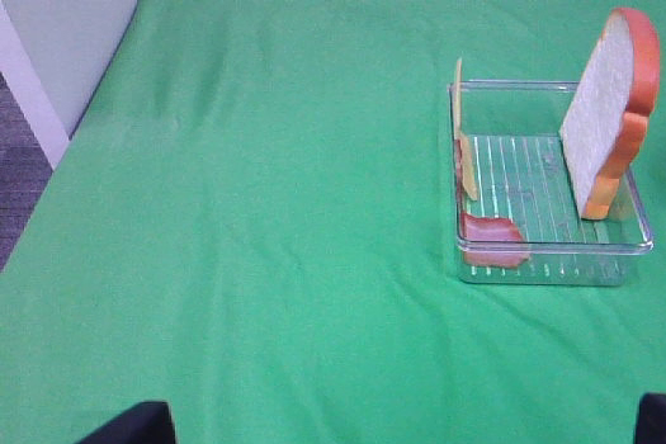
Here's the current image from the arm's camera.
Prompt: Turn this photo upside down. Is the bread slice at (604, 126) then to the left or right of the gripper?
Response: Left

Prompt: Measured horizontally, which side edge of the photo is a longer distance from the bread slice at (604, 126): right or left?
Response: Left

